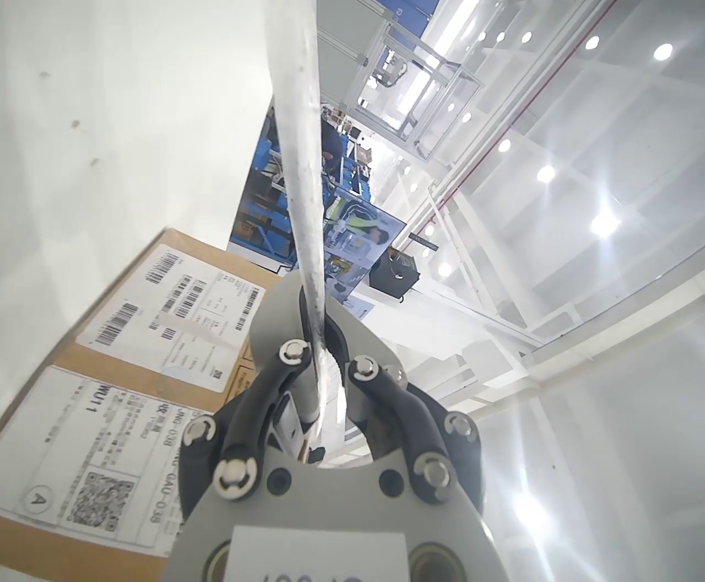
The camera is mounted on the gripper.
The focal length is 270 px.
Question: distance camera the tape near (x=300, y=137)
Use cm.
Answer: about 6.4 cm

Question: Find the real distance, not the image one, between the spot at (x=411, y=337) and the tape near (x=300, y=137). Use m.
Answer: about 5.021 m

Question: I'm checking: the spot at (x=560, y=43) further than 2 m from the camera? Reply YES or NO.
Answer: YES

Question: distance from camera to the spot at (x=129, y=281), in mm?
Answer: about 189 mm

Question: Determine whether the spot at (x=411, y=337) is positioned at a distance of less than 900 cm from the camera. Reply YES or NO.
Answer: YES

